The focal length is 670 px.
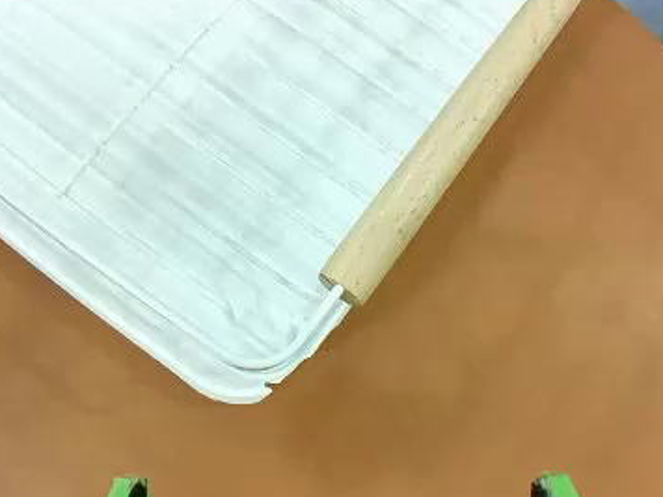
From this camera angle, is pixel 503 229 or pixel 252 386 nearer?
pixel 252 386

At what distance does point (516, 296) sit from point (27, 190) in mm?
234

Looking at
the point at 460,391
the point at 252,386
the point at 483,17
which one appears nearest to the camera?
the point at 252,386

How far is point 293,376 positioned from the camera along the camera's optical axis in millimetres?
292

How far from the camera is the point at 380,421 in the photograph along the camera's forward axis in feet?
0.955

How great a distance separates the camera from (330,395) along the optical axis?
29.1 centimetres

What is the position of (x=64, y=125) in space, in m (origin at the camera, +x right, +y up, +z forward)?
(-0.125, 0.059, 0.299)

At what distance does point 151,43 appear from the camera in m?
0.313

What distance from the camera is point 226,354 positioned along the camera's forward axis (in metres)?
0.280

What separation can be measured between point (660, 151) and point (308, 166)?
0.193 metres

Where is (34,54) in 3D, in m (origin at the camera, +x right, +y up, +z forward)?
(-0.147, 0.098, 0.306)

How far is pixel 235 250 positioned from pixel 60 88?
0.119m

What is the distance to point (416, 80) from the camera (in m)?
0.321

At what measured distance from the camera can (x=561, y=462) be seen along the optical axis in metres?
0.297

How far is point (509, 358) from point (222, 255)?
13.9 centimetres

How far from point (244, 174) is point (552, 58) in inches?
6.92

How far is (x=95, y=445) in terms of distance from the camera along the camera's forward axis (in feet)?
0.896

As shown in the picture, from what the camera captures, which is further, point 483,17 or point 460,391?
point 483,17

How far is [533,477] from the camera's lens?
0.294m

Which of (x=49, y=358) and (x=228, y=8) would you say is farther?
(x=228, y=8)

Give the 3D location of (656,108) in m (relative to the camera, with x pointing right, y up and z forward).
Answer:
(0.180, 0.082, 0.345)

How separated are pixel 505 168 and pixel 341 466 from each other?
0.162 meters

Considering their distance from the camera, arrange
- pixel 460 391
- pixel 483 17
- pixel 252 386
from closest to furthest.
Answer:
pixel 252 386 → pixel 460 391 → pixel 483 17
